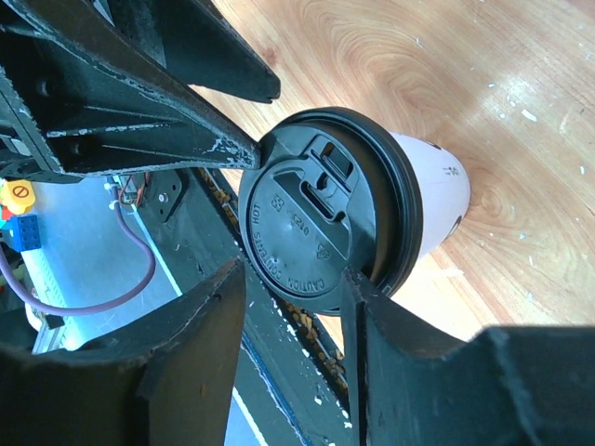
In this picture, how far from the camera is the surface at (304,57)? Roughly 29.8 centimeters from the viewpoint.
Is the surface at (275,32) farther from the camera than the surface at (408,125), or is it the other way around? That would be the surface at (275,32).
From the camera's viewpoint, is the surface at (76,257) closer in than the surface at (480,101)? No.
What distance separates the surface at (28,207) from the camera? Roughly 73.5 centimeters.
what depth is the surface at (220,349) at I'd estimate 10.8 centimeters.
Please determine how far apart the surface at (220,349) and the surface at (304,57) are. approx 24.8 centimeters
What is the direct line distance between the surface at (28,207) and the surface at (408,125)? Estimated: 74.2 centimeters.
What is the true 3D distance from the surface at (275,32) to the surface at (76,257)? Estimated: 52.0 centimeters.
